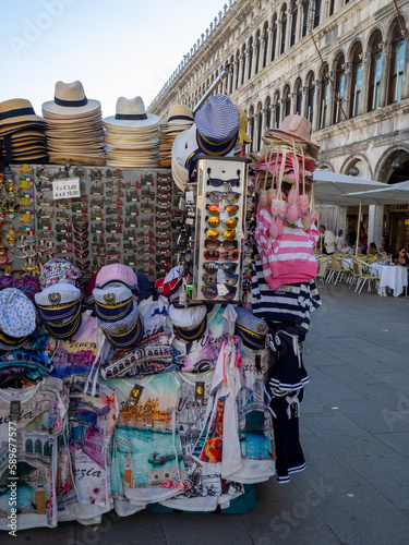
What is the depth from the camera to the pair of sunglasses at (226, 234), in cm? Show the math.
Edges: (206, 234), (235, 234)
Physical size parallel to the image plane ≈ 15.5 cm
Size in the image = 235 - 206 = 29 px
Focal length ≈ 450 px
Distance from the camera = focal length · physical size / size in the image = 450 · 15.5 / 29 = 240.5 cm
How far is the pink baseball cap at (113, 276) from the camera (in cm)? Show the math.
Edges: (96, 276), (137, 278)
Physical size parallel to the image plane ≈ 24.4 cm
Size in the image = √((137 - 96)² + (278 - 276)²) = 41 px
Distance from the camera = focal length · physical size / size in the image = 450 · 24.4 / 41 = 267.8 cm
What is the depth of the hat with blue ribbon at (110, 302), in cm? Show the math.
Edges: (93, 298), (134, 298)
Physical size parallel to the image plane ≈ 21.3 cm
Size in the image = 134 - 93 = 41 px
Distance from the camera = focal length · physical size / size in the image = 450 · 21.3 / 41 = 233.8 cm
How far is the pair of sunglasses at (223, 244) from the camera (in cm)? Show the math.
Edges: (204, 244), (237, 245)
Physical size parallel to the image plane ≈ 17.8 cm
Size in the image = √((237 - 204)² + (245 - 244)²) = 33 px
Distance from the camera = focal length · physical size / size in the image = 450 · 17.8 / 33 = 242.7 cm
